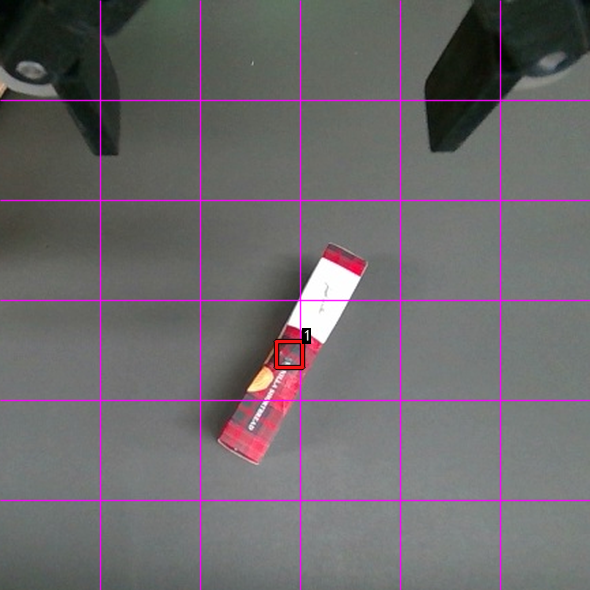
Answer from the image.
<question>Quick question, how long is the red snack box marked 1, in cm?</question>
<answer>Approximately 22.1 cm</answer>
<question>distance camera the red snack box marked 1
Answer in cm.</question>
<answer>Approximately 47.2 cm</answer>
